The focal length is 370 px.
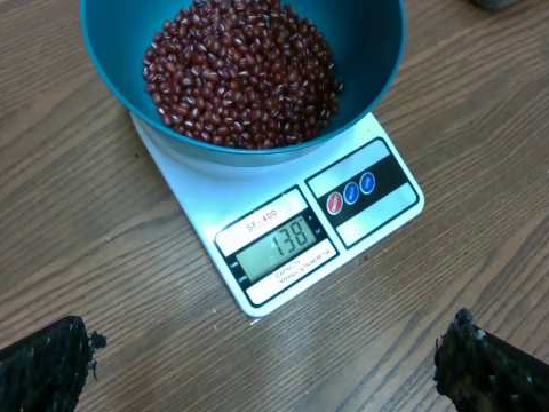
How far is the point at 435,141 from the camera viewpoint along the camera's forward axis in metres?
0.298

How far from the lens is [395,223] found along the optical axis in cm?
26.1

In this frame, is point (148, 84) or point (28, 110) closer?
point (148, 84)

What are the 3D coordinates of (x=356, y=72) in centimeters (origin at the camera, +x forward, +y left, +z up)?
(23.2, -5.1, 8.3)

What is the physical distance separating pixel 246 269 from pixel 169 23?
6.66 inches

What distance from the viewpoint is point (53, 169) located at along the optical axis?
0.261 meters

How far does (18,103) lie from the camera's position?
0.889 feet

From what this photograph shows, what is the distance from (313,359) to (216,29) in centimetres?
22.6

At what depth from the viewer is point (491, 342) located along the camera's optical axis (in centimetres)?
8.0

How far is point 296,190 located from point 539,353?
209 millimetres

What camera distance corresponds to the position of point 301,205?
0.827 feet

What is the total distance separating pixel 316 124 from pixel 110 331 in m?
0.187

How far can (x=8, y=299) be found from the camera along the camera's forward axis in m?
0.236

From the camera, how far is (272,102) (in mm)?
227

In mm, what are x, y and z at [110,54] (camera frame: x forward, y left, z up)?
(194, 87, 80)

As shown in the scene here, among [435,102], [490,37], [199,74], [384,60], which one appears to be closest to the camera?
[384,60]

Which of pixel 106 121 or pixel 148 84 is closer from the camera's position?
pixel 148 84

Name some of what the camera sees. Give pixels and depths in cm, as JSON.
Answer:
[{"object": "display", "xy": [277, 243], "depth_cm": 24.6}, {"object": "beans", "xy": [243, 74], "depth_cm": 22.7}, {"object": "scale", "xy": [185, 189], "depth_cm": 24.5}]
